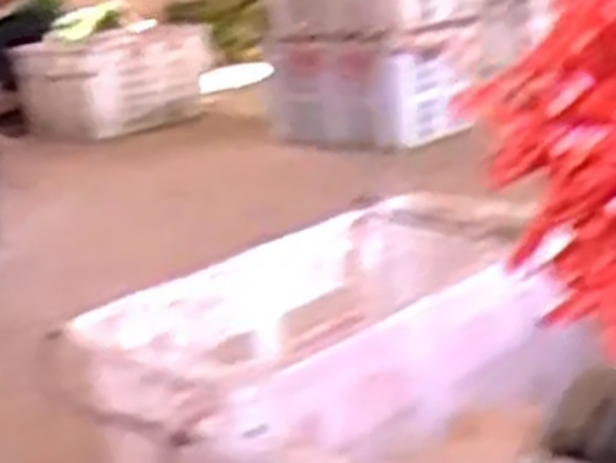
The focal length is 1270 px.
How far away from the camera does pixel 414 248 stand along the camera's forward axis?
2.038 meters

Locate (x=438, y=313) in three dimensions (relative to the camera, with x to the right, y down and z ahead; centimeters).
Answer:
(13.2, 8.2, 127.4)

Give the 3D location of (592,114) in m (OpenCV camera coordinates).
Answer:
(0.125, -0.051, 0.548)

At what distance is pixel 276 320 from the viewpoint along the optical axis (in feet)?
6.055

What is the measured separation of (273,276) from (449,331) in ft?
1.913

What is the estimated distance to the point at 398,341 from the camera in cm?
124.7

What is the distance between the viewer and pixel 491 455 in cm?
125.2

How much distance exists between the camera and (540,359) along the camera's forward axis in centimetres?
137.2

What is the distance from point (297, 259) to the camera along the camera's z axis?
1.879m

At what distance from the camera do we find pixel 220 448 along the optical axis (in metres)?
1.102

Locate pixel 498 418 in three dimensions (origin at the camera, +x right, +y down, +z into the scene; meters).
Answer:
(0.190, 0.186, 1.262)

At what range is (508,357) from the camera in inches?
53.06

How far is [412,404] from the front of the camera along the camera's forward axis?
4.164 ft
